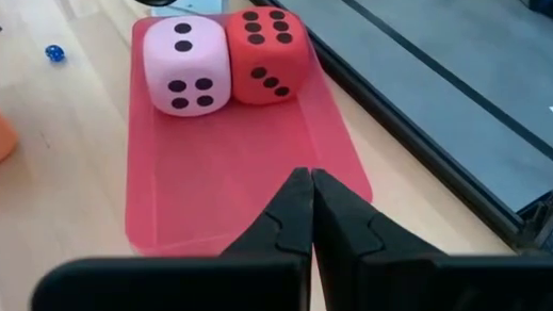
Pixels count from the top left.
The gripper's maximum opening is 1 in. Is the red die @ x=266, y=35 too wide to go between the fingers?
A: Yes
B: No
A
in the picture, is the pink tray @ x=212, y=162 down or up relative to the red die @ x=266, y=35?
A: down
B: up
A
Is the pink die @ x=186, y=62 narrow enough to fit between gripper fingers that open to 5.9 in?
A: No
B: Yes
B
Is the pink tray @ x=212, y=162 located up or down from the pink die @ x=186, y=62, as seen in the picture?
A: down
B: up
A
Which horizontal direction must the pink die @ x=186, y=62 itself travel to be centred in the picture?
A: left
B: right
B
